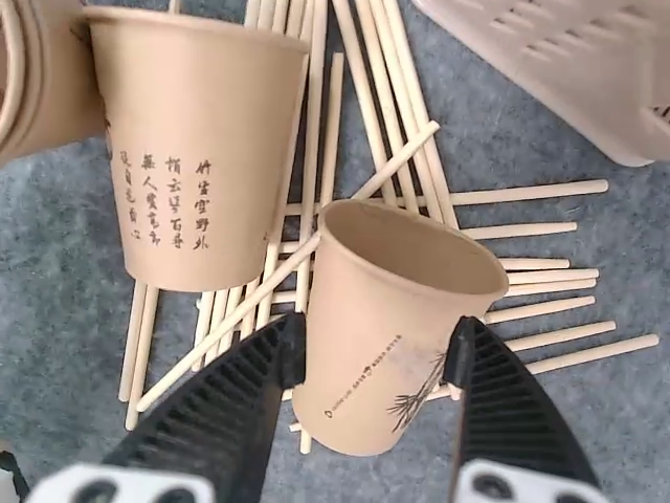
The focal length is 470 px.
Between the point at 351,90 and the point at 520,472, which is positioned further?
the point at 351,90

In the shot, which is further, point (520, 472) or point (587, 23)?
point (587, 23)

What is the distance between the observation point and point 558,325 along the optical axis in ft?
0.805

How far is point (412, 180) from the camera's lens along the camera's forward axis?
0.226 m

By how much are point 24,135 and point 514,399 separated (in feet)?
0.480

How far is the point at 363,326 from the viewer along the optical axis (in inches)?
6.30

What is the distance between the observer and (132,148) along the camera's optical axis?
0.158 meters

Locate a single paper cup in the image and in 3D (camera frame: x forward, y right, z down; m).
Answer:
[403, 299], at (0.150, 0.023, 0.016)

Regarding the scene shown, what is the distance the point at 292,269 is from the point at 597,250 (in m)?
0.150

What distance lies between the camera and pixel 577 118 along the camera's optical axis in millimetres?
201

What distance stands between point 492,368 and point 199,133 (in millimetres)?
111

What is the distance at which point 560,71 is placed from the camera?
0.559 ft

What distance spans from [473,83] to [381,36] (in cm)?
4.7

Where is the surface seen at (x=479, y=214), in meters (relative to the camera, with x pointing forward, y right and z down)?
(0.231, 0.073, -0.016)

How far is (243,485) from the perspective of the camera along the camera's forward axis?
0.085m

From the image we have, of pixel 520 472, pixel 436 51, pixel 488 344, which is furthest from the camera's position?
pixel 436 51

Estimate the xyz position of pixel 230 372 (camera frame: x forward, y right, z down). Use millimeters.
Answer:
(107, -22, 28)

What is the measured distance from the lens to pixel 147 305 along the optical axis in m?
0.240
